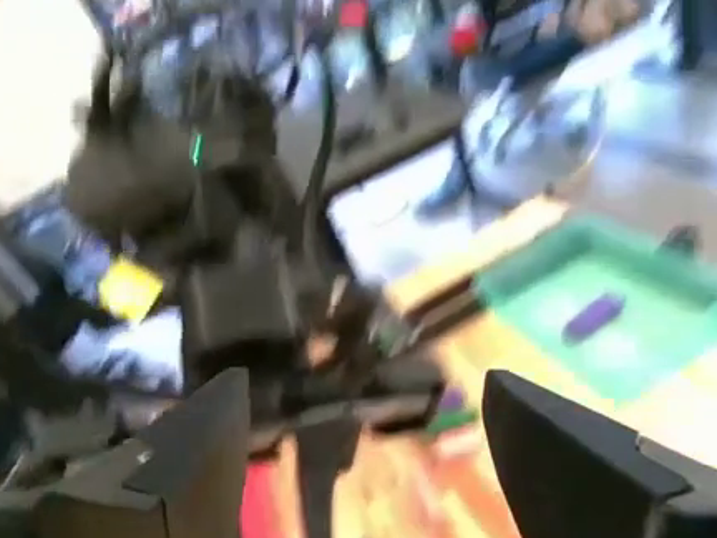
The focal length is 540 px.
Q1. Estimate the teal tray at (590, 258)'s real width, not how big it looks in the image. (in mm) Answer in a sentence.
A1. The teal tray at (590, 258) is approximately 264 mm in width.

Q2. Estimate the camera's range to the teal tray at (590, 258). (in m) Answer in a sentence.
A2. The teal tray at (590, 258) has a depth from the camera of 0.757 m.

